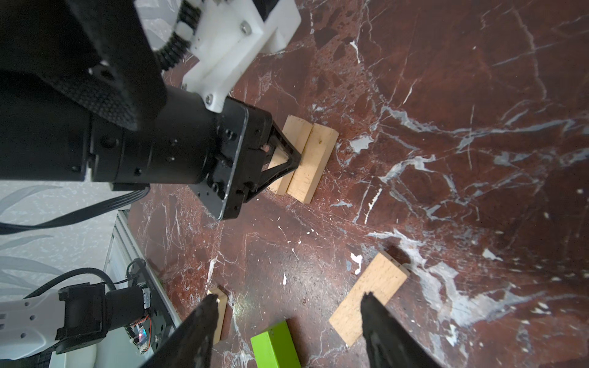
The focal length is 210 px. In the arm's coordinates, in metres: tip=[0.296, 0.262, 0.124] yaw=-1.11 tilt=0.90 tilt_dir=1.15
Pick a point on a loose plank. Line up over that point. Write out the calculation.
Loose plank: at (376, 276)
Where the gripper would land: (365, 266)
Offset right in the image ≈ 0.013 m
Offset up in the image ≈ -0.004 m
Image right, in the arm's axes = (cos(yaw), sin(yaw)) = (cos(-1.11), sin(-1.11)) = (0.445, -0.896)
Image up, in the arm's axes = (-sin(yaw), cos(yaw)) = (0.896, 0.445)
Move = offset right × image right + offset up × image up = 0.013 × (0.445, -0.896) + (-0.004) × (0.896, 0.445) = (0.002, -0.013) m
Goal = tip + move = (0.296, 0.262) + (0.002, -0.013) = (0.298, 0.249) m
Length of the move = √(0.002² + (-0.013)²) = 0.013 m
Lined up before moving (within 0.02 m)? 0.013 < 0.02, so yes
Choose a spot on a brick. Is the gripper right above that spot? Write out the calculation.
Brick: at (273, 344)
Where the gripper would land: (365, 266)
Offset right in the image ≈ -0.086 m
Offset up in the image ≈ -0.074 m
Image right, in the arm's axes = (cos(yaw), sin(yaw)) = (cos(-1.11), sin(-1.11)) = (0.445, -0.896)
Image up, in the arm's axes = (-sin(yaw), cos(yaw)) = (0.896, 0.445)
Move = offset right × image right + offset up × image up = -0.086 × (0.445, -0.896) + (-0.074) × (0.896, 0.445) = (-0.105, 0.044) m
Goal = tip + move = (0.296, 0.262) + (-0.105, 0.044) = (0.191, 0.306) m
Length of the move = √((-0.105)² + 0.044²) = 0.114 m
Lined up (within 0.02 m)? 0.114 ≥ 0.02, so no
